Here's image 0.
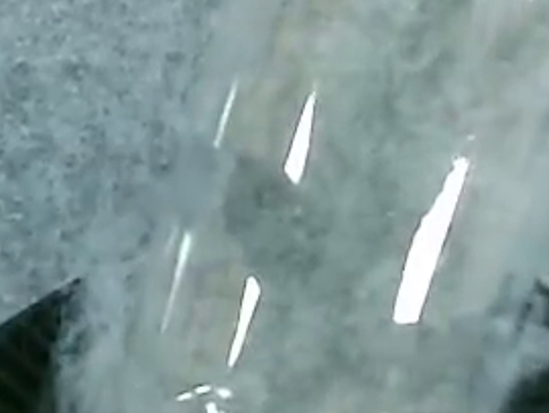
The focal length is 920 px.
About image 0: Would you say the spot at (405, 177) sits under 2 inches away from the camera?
No
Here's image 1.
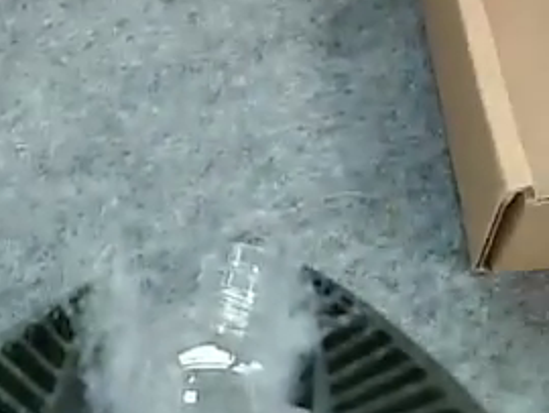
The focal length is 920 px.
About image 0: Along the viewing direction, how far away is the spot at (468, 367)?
It's 5 inches away.
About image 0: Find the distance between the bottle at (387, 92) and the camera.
Somewhere near 5 inches.
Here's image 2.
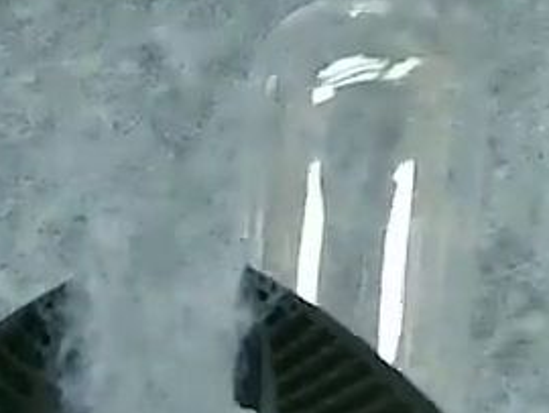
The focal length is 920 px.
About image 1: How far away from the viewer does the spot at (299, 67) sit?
10 inches.
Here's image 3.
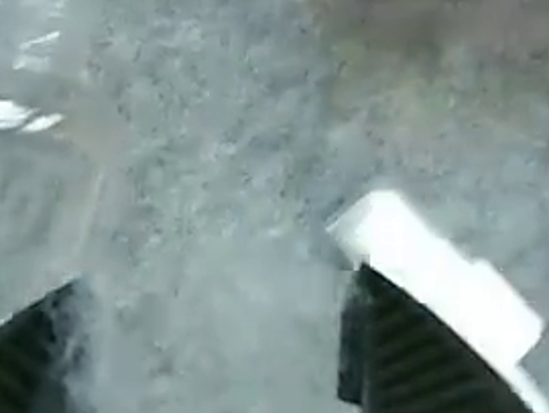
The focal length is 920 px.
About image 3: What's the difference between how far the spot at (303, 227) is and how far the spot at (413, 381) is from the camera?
About 3 inches further away.
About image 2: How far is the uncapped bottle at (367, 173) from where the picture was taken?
Roughly 7 inches from the viewpoint.
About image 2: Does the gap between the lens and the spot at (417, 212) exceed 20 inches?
No
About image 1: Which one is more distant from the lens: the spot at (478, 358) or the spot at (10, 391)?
Farther: the spot at (478, 358)
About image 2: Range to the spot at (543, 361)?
Around 7 inches.
